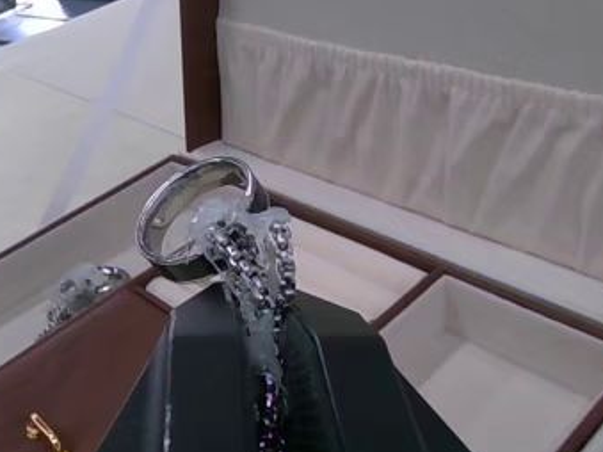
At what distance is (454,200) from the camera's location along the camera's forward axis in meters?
0.26

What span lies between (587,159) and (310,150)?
4.51 inches

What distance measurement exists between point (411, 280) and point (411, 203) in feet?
0.15

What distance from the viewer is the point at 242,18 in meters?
0.31

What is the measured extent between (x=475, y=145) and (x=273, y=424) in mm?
186

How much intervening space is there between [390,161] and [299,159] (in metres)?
0.05

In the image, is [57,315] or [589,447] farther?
[57,315]

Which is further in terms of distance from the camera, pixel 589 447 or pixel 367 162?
pixel 367 162

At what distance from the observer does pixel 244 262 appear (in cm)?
9.6

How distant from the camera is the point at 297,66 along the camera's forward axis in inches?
11.63

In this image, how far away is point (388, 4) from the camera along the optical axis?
0.26 m

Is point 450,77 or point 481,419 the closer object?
point 481,419

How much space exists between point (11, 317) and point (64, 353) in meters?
0.08

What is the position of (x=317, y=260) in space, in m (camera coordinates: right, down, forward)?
(0.005, 0.013, 0.253)

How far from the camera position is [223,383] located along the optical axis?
69mm

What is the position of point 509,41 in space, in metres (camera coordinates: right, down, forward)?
(0.066, -0.059, 0.234)

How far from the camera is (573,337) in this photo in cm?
21.1

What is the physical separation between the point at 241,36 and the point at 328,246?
0.11 m

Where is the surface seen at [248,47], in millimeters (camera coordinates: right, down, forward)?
(-24, -79, 312)

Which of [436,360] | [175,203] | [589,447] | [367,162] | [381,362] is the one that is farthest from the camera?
[367,162]

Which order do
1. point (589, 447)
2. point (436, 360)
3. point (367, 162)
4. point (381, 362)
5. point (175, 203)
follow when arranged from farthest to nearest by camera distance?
point (367, 162) > point (436, 360) > point (589, 447) > point (175, 203) > point (381, 362)

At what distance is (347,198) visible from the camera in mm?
290

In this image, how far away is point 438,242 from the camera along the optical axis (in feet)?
0.85
